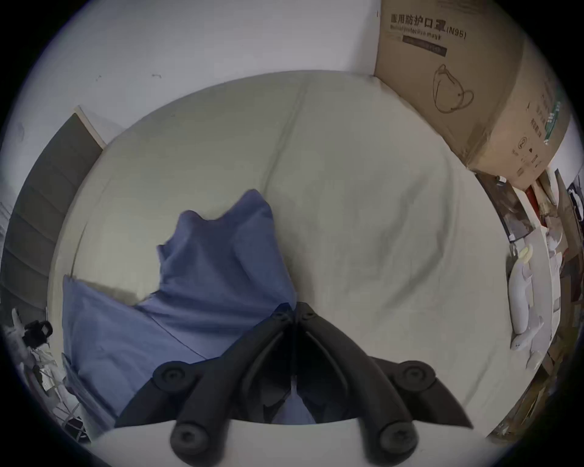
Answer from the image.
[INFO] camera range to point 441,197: 18.4 cm
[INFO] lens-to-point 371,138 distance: 23.8 cm
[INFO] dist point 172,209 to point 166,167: 11.8 cm
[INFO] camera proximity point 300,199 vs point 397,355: Point 397,355
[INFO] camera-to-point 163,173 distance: 23.9 cm
